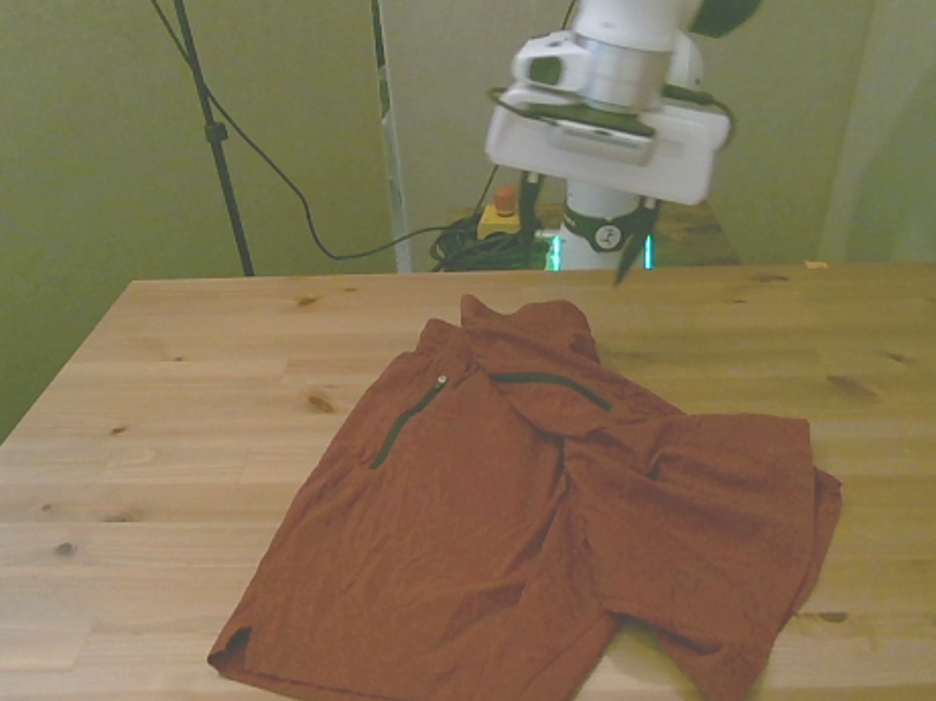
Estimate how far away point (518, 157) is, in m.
0.706
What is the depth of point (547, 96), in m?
0.665
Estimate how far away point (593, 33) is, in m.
0.627
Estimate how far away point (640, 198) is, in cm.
70.9
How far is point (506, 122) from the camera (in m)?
0.691
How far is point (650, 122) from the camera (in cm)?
66.8
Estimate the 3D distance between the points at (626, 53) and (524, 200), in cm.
16.5
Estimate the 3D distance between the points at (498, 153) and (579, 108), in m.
0.083
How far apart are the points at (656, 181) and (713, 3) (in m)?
0.160
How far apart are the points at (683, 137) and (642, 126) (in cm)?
3.5
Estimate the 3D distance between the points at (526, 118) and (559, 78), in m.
0.053
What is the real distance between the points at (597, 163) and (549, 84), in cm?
8.4
